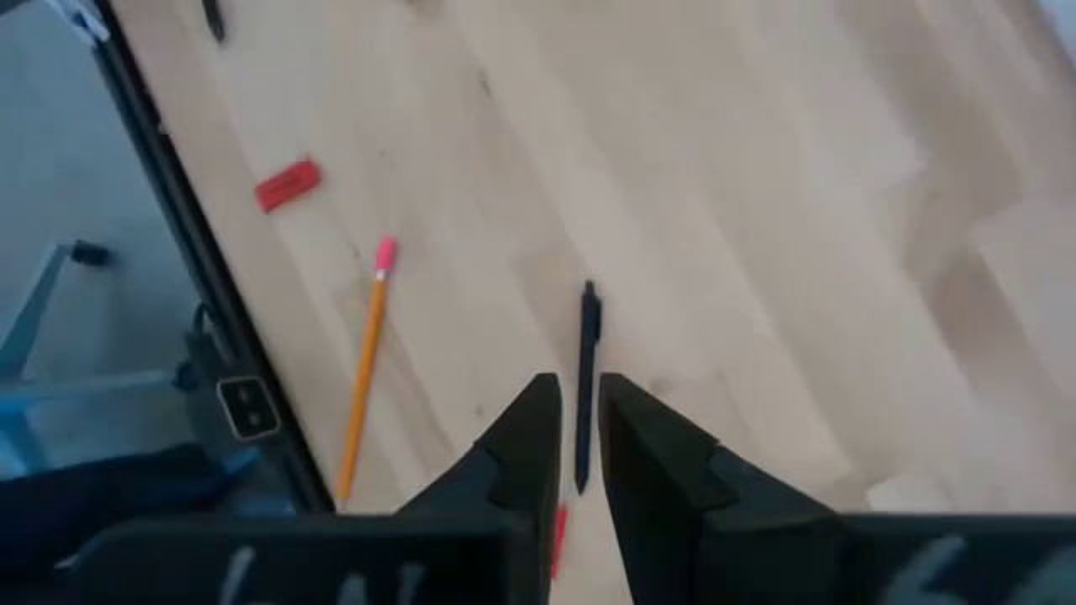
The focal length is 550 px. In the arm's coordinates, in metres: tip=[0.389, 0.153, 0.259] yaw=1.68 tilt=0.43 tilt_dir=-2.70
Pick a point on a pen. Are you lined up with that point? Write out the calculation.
Pen: at (584, 378)
Going straight down, the gripper lands at: (612, 347)
Offset right in the picture ≈ -0.019 m
Offset up in the picture ≈ -0.022 m
Picture right, in the arm's axes = (cos(yaw), sin(yaw)) = (cos(1.68), sin(1.68)) = (-0.109, 0.994)
Picture up, in the arm's axes = (-sin(yaw), cos(yaw)) = (-0.994, -0.109)
Move = offset right · picture right + offset up · picture up = -0.019 · (-0.109, 0.994) + (-0.022) · (-0.994, -0.109) = (0.024, -0.016) m
New position = tip + move = (0.389, 0.153) + (0.024, -0.016) = (0.413, 0.137) m
Distance to move = √(0.024² + (-0.016)²) = 0.029 m
Lined up (within 0.02 m)? 0.029 ≥ 0.02, so no
